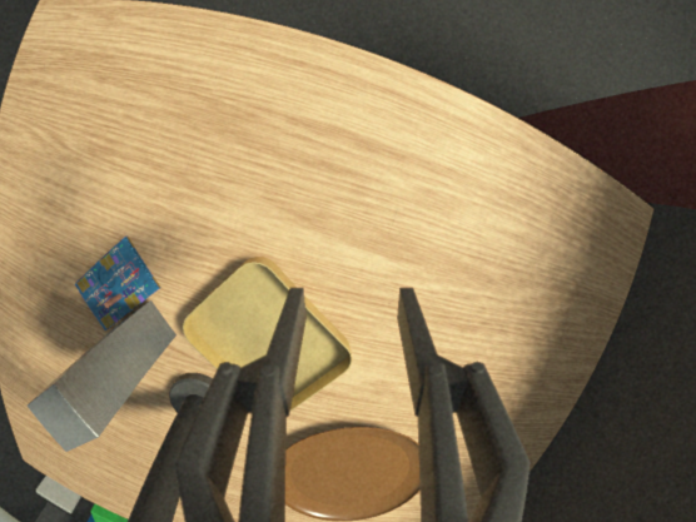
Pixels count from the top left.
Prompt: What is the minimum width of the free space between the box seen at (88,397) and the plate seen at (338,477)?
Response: 226 mm.

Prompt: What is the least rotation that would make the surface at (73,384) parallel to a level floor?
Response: 90 degrees.

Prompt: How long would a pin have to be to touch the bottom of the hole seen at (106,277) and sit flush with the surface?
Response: 4 mm.

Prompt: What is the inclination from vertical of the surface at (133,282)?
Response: 90 degrees.

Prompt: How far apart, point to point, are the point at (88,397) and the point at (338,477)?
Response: 420 mm.

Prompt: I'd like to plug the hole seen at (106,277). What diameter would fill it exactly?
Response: 32 mm.

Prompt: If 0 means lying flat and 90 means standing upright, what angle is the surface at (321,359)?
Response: 0 degrees.

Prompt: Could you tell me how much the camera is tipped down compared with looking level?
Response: 75 degrees.

